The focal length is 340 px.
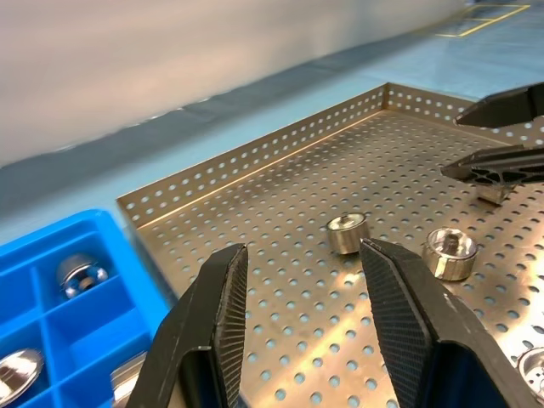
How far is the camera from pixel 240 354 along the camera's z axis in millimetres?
82

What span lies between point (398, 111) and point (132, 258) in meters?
0.45

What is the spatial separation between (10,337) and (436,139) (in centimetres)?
47.5

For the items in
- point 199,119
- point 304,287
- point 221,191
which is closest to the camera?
point 304,287

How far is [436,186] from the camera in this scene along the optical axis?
357 millimetres

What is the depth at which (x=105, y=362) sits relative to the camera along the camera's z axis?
0.19 meters

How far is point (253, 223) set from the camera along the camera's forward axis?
1.136 feet

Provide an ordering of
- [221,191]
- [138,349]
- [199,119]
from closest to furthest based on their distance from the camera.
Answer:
[138,349] < [221,191] < [199,119]

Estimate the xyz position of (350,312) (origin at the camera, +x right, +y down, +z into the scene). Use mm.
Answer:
(58, 79, 248)

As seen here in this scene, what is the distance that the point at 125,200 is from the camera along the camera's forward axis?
33.1 centimetres

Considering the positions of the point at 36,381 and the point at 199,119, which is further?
the point at 199,119

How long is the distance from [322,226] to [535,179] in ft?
0.57

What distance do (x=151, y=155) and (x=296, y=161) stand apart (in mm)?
231

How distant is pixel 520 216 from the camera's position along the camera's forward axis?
30.2 cm

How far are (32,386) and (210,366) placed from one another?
0.666 feet

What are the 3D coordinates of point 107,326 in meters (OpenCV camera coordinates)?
(-0.122, 0.090, 0.247)

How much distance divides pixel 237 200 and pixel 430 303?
12.63 inches

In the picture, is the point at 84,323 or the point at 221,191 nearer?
the point at 84,323

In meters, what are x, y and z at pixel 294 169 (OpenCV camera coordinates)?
(0.028, -0.046, 0.420)

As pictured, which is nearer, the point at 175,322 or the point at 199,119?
the point at 175,322

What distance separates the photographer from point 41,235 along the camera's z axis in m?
0.25

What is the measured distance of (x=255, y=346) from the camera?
0.23 meters

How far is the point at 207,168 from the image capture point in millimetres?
377
